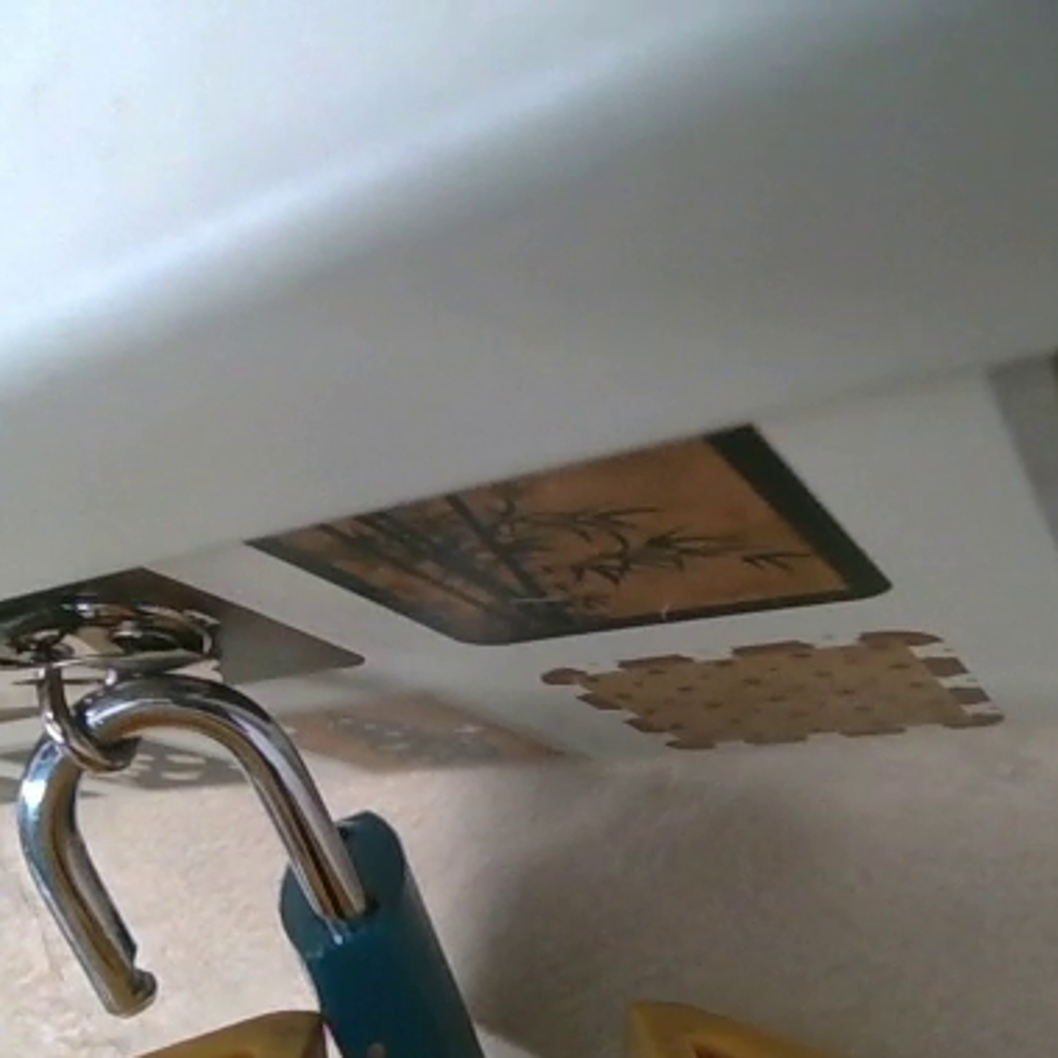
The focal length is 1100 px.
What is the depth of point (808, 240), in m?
0.038
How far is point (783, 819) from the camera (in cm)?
10.0
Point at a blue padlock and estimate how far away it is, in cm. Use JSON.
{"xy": [393, 1003], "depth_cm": 9.0}
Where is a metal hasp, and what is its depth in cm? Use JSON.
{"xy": [115, 716], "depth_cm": 8.0}
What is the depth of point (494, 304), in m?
0.042
